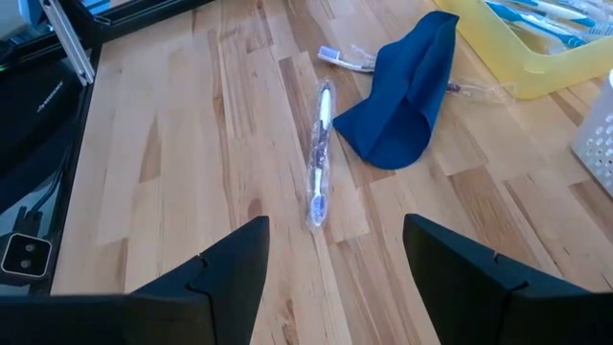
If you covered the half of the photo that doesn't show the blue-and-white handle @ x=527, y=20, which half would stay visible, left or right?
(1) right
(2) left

(1)

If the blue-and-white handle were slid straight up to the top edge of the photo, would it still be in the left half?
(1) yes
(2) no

(2)

